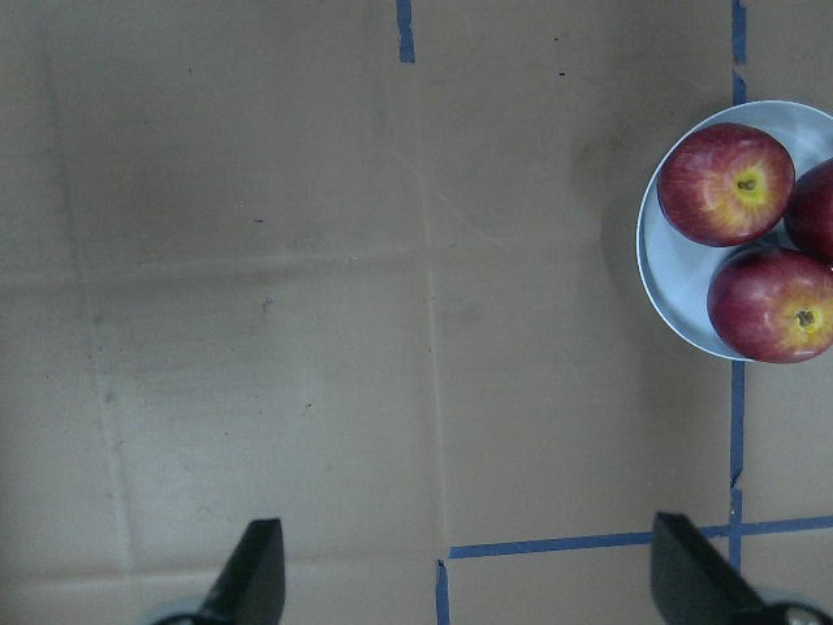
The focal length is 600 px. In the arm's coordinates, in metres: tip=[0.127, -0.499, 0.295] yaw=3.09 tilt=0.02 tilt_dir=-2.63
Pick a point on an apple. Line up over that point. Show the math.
Apple: at (726, 181)
Going straight down, the gripper lands at: (431, 357)
Offset right in the picture ≈ 0.182 m
Offset up in the picture ≈ 0.118 m
Picture right, in the arm's axes = (cos(yaw), sin(yaw)) = (cos(3.09), sin(3.09)) = (-0.999, 0.052)
Picture up, in the arm's axes = (-sin(yaw), cos(yaw)) = (-0.052, -0.999)
Move = offset right · picture right + offset up · picture up = 0.182 · (-0.999, 0.052) + 0.118 · (-0.052, -0.999) = (-0.188, -0.108) m
Target = tip + move = (0.127, -0.499) + (-0.188, -0.108) = (-0.061, -0.607) m
Length of the move = √((-0.188)² + (-0.108)²) = 0.217 m
Lined up already (within 0.02 m)? 0.217 ≥ 0.02, so no
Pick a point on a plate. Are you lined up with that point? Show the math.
Plate: at (678, 266)
Going straight down, the gripper lands at: (431, 357)
Offset right in the picture ≈ 0.183 m
Offset up in the picture ≈ 0.065 m
Picture right, in the arm's axes = (cos(yaw), sin(yaw)) = (cos(3.09), sin(3.09)) = (-0.999, 0.052)
Picture up, in the arm's axes = (-sin(yaw), cos(yaw)) = (-0.052, -0.999)
Move = offset right · picture right + offset up · picture up = 0.183 · (-0.999, 0.052) + 0.065 · (-0.052, -0.999) = (-0.186, -0.055) m
Target = tip + move = (0.127, -0.499) + (-0.186, -0.055) = (-0.059, -0.554) m
Length of the move = √((-0.186)² + (-0.055)²) = 0.194 m
Lined up (within 0.02 m)? 0.194 ≥ 0.02, so no
